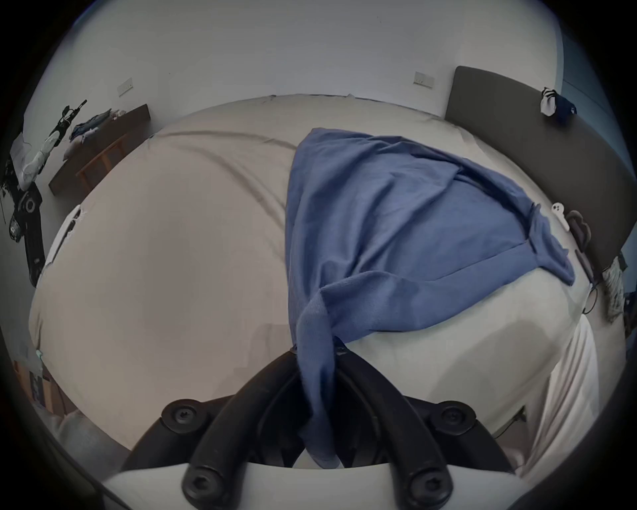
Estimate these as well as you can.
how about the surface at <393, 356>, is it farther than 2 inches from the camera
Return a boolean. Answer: true
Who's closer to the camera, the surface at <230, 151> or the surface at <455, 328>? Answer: The surface at <455, 328> is nearer.
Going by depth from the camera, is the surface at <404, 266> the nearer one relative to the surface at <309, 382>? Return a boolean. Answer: false
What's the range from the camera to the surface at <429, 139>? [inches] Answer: Around 17.3 inches.
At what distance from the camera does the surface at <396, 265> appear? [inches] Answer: About 6.2 inches from the camera.
